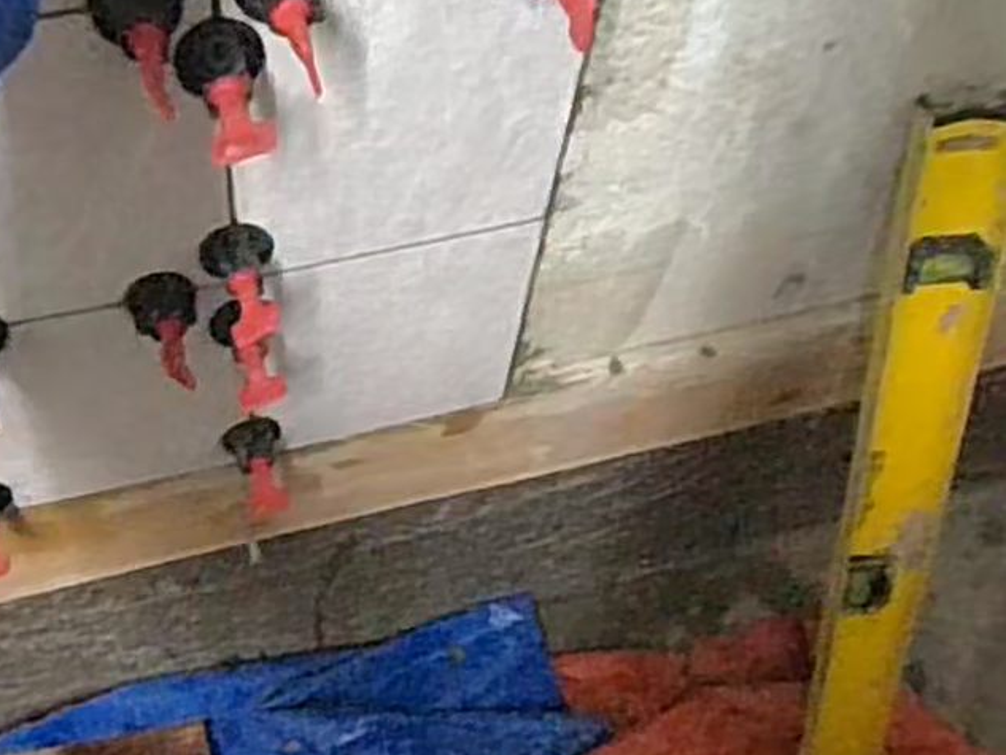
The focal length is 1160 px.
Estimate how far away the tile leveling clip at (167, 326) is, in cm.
51.8
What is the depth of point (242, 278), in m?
0.489
